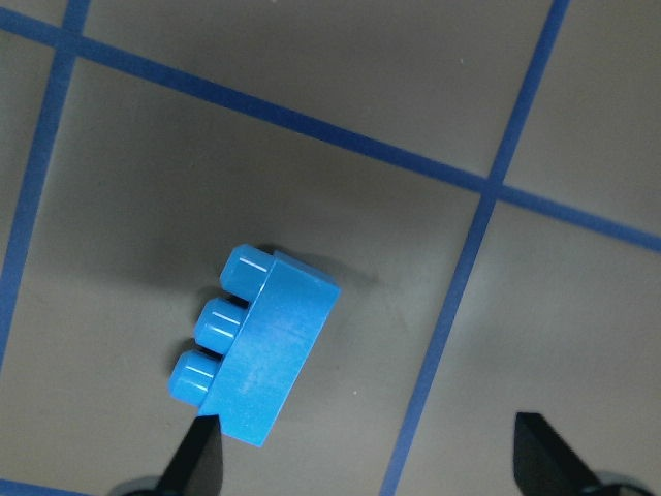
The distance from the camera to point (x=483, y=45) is 26.2 cm.
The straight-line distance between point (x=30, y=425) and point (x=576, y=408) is 32.5 cm.
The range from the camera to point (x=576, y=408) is 30.9 cm.
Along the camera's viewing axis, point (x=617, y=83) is 27.7 cm out.
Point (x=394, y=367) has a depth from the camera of 28.5 cm.
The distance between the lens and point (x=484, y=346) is 29.2 cm.
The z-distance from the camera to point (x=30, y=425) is 25.7 cm.
